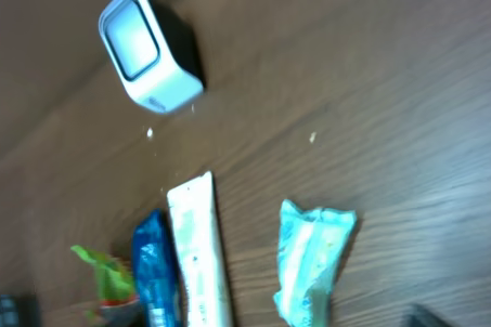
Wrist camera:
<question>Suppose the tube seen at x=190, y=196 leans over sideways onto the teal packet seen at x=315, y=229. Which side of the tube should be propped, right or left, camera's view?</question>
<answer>Right</answer>
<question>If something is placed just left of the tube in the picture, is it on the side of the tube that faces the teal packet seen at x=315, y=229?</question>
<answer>No</answer>
